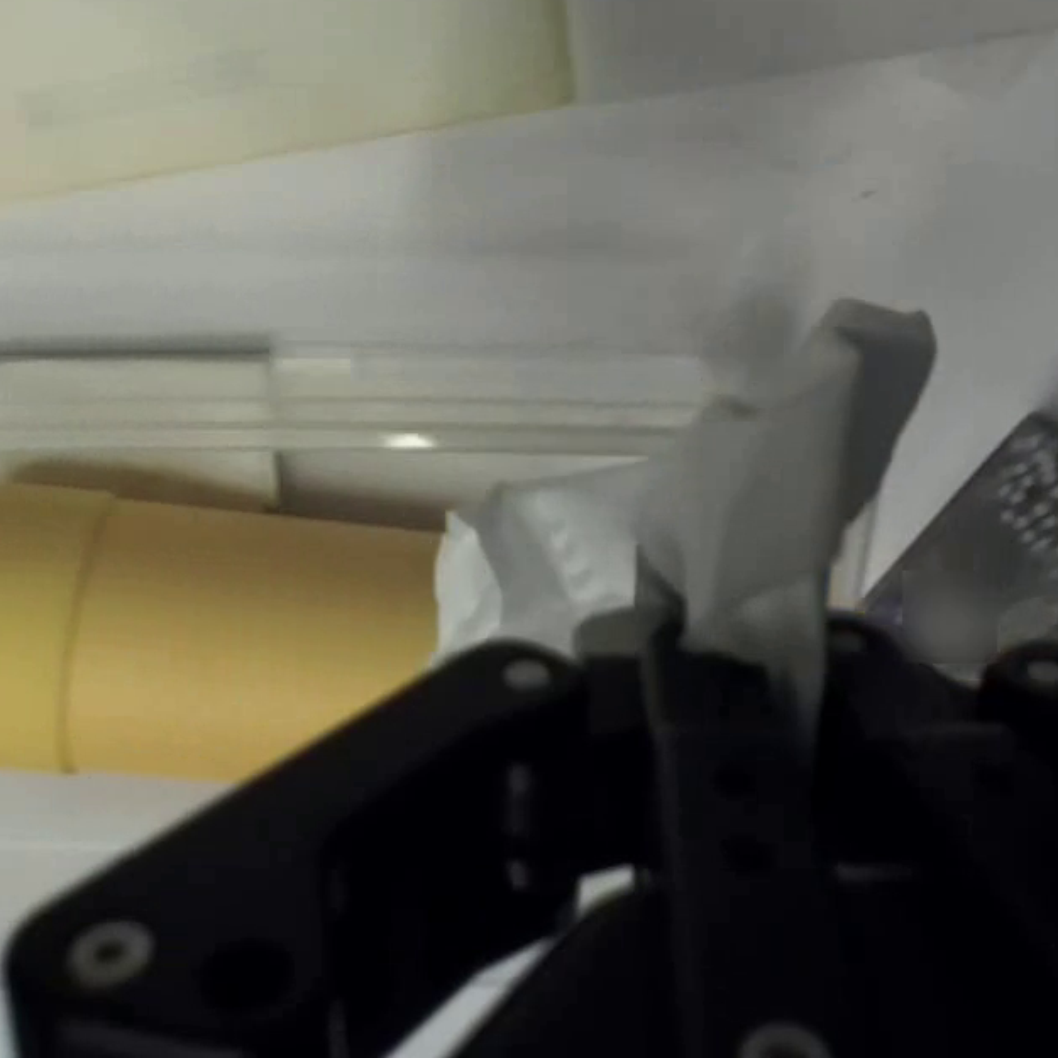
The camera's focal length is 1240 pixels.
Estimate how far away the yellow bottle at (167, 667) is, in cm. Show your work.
Real size ≈ 8.8 cm
Edge pixels: (155, 778), (185, 505)
Size in the image = √((185 - 155)² + (778 - 505)²) = 275 px
Distance = focal length × real size / size in the image = 1240 × 8.8 / 275 = 39.7 cm
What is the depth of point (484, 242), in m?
0.415
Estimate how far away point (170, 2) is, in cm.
33.8
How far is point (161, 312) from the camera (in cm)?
42.4
